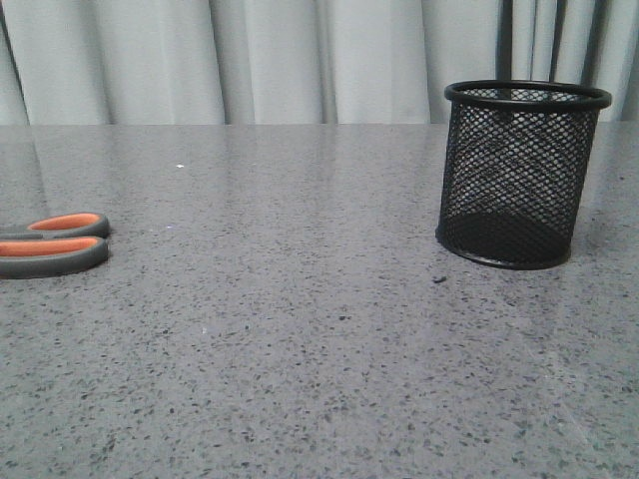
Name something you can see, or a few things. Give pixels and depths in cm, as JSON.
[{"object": "orange and grey scissors", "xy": [64, 243], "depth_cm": 30.4}, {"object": "black metal stand frame", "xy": [504, 59], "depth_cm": 76.5}, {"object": "grey curtain backdrop", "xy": [63, 62], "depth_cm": 63.8}, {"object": "black mesh pen bucket", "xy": [517, 152], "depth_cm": 26.3}]
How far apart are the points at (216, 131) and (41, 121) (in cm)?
23.6
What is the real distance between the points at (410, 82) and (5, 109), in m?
0.549
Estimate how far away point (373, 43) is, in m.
0.633
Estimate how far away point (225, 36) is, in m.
0.680
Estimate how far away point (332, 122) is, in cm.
72.8
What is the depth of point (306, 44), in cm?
64.4
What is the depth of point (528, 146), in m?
0.261
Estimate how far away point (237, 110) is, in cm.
71.3
